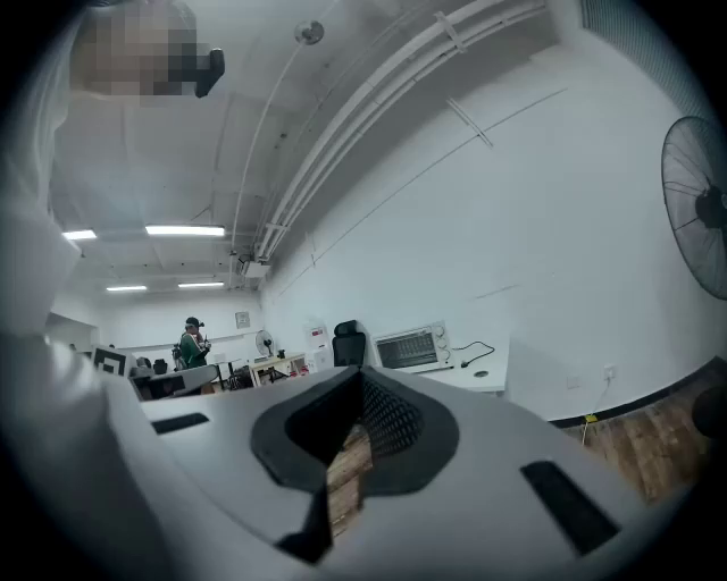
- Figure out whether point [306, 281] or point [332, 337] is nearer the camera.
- Comparing point [332, 337] with point [306, 281], the nearer to the camera is point [332, 337].
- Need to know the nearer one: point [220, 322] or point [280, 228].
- Between point [220, 322] and point [280, 228], the one more in the foreground is point [280, 228].
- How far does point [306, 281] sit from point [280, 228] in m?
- The direct distance between point [280, 228] and point [306, 281] works out to 0.96 m.
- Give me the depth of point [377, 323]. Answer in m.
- From the viewpoint of this photo, point [377, 323] is 1.69 m away.
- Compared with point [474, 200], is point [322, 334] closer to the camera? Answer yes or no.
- No
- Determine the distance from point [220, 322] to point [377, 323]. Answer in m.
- The distance separating point [220, 322] and point [377, 323] is roughly 5.35 m.
